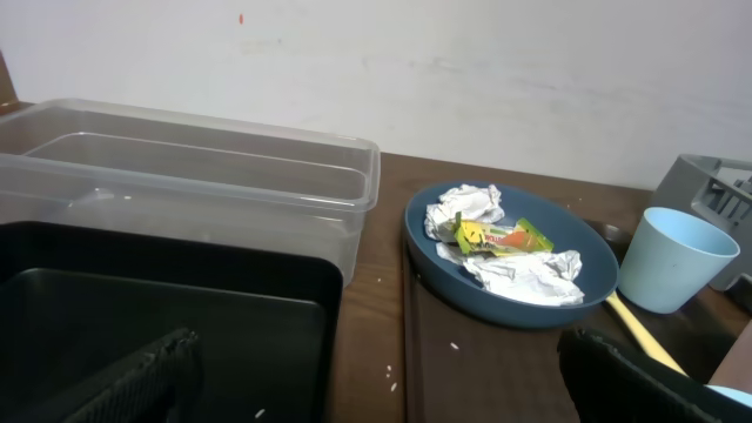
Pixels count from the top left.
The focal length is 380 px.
### would 500mm of forward travel leave the gripper short of the small light blue plastic cup
Answer in JSON.
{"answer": false}

### Sideways, where's the black tray near (102, 288) compared to the fingertips? [millimeters] Answer in JSON. Use signs: + is right.
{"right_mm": -222}

### quick check: the small light blue plastic cup left or right of the tool tip
Answer in JSON.
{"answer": "right"}

### How far must the end effector move forward until its tips are level with the black tray near (102, 288)? [millimeters] Answer in JSON.
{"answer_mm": 175}

